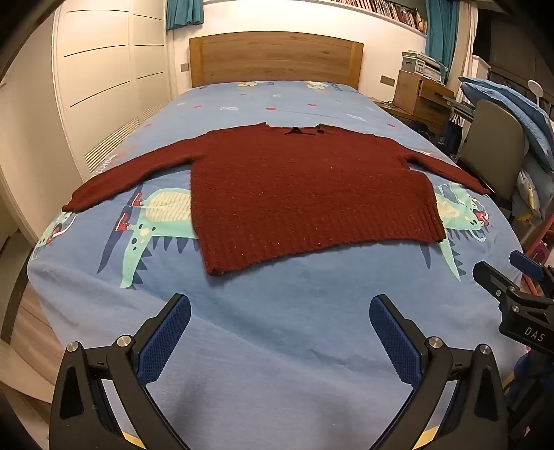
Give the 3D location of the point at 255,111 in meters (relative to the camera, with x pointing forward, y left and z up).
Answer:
(0.736, 0.092, 0.473)

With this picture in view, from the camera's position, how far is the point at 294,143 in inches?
18.36

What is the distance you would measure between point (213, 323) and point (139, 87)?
1817 millimetres

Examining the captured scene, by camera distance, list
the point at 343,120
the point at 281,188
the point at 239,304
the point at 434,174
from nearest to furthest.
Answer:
the point at 239,304 < the point at 281,188 < the point at 434,174 < the point at 343,120

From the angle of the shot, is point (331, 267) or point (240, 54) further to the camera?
point (240, 54)

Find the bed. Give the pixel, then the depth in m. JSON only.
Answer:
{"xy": [277, 328], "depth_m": 0.205}

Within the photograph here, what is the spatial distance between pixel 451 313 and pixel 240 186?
0.391 metres

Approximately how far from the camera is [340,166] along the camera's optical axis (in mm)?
401

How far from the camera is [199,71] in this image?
1.501m

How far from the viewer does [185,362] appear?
0.161m

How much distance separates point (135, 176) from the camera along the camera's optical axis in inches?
15.34

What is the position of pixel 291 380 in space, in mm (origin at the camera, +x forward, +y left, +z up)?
(160, -12, -135)

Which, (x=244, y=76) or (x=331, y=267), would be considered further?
(x=244, y=76)

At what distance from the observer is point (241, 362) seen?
6.65 inches

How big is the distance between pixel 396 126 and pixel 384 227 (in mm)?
820

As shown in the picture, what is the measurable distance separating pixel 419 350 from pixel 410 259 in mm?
260

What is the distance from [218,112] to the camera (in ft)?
2.412

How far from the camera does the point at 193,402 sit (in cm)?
13.5
